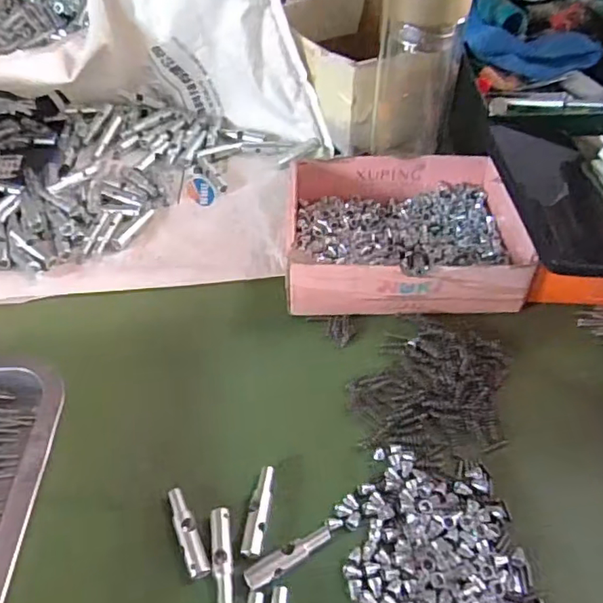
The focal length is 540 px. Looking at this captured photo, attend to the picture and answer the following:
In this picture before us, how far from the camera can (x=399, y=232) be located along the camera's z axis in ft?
1.486

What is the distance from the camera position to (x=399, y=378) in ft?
1.195

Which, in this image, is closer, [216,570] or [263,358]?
[216,570]

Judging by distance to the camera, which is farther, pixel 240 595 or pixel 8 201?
pixel 8 201

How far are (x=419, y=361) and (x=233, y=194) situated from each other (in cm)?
24.8

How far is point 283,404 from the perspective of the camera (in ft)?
1.205

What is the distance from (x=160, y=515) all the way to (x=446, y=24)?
1.277 ft

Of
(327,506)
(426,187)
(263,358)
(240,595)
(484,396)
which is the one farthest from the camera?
(426,187)

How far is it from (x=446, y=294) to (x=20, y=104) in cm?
50.0

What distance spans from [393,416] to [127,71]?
45.6 centimetres

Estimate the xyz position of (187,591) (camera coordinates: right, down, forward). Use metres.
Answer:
(-0.062, 0.157, 0.292)

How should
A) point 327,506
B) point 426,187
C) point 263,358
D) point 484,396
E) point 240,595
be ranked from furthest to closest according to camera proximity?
point 426,187 → point 263,358 → point 484,396 → point 327,506 → point 240,595

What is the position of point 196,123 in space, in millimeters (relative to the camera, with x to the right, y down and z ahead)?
(-112, -189, 573)

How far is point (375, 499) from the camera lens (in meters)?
0.318

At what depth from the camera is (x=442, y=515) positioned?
0.309 metres

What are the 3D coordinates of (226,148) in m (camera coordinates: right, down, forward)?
(-0.076, -0.156, 0.548)

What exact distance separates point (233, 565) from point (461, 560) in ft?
0.409

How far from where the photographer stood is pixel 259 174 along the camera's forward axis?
53.1 cm

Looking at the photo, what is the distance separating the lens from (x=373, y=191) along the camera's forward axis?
1.555 ft

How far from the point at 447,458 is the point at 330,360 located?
0.333 ft

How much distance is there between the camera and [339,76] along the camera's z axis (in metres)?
0.485

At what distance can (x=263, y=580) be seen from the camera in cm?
28.7
